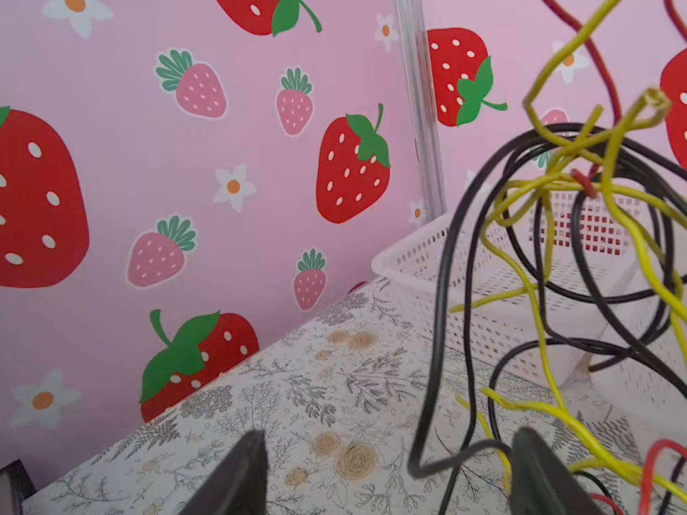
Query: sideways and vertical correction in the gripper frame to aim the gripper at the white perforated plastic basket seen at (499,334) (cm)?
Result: The gripper should go 11.3 cm right and 20.2 cm down.
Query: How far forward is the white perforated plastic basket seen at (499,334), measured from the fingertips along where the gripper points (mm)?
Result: Something like 261 mm.
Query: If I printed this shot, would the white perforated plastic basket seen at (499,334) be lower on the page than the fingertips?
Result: No.
